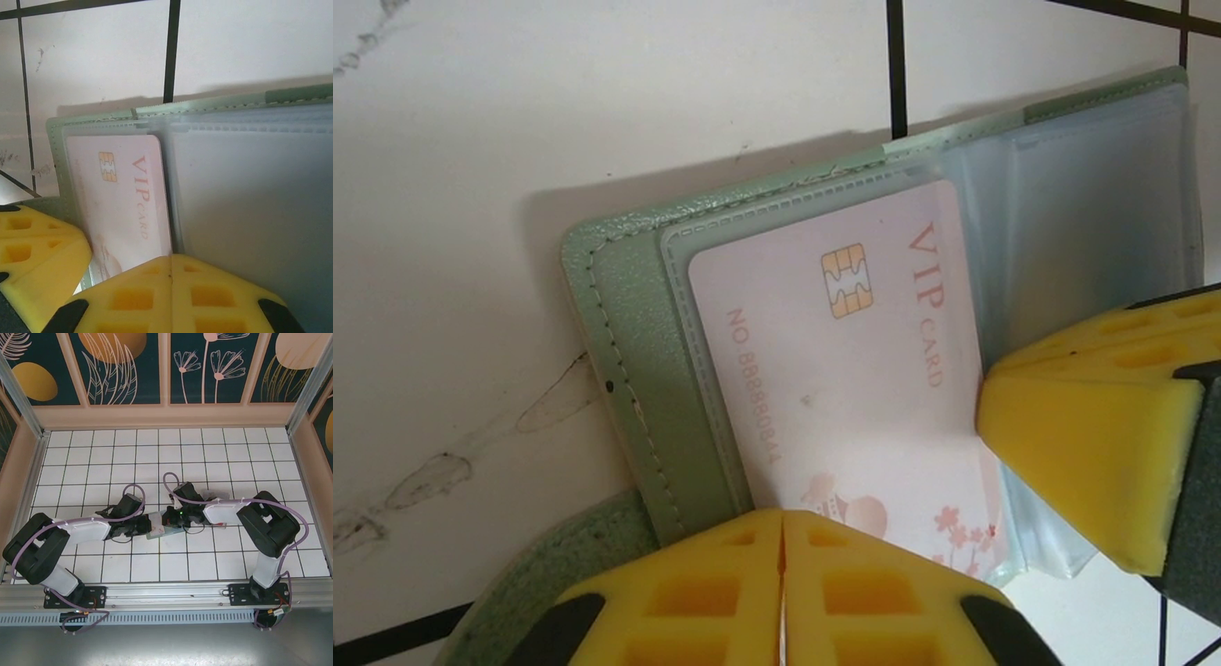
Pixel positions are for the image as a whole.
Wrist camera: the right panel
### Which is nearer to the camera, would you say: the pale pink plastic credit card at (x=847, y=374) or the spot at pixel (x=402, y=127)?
The spot at pixel (x=402, y=127).

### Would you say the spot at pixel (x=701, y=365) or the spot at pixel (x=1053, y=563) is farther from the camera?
My answer is the spot at pixel (x=1053, y=563).

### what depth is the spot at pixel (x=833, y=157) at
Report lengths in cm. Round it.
I'd estimate 10 centimeters.

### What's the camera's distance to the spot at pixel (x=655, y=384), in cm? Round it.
Depth: 8 centimeters.

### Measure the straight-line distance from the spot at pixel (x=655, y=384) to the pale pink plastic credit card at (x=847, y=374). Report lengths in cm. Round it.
It comes to 3 centimeters.

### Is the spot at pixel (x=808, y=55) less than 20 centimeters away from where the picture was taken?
Yes.

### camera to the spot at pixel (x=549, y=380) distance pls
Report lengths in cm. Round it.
Estimated at 8 centimeters.

